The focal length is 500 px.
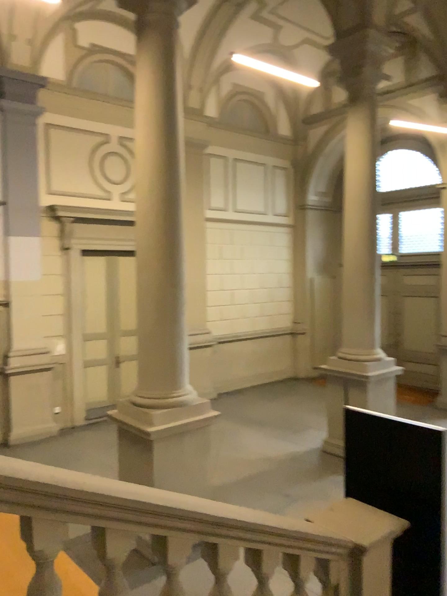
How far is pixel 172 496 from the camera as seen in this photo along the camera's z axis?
6.72 ft

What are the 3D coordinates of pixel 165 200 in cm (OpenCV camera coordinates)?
(-59, -96, 498)

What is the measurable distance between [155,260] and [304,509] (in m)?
2.74

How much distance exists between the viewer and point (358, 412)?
3.49 meters

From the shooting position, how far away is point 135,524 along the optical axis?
1918mm

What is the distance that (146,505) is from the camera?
1.91 metres

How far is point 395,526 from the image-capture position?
299 centimetres

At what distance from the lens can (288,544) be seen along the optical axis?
8.05 feet

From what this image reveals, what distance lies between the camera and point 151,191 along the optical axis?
16.4ft

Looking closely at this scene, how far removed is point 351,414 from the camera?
11.6ft

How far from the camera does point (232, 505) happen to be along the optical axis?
239 centimetres

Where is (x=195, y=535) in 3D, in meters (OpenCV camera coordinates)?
(-0.12, 1.02, 2.12)

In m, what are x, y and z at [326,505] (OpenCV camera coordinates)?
(0.67, 1.37, 3.27)

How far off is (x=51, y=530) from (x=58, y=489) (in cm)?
17
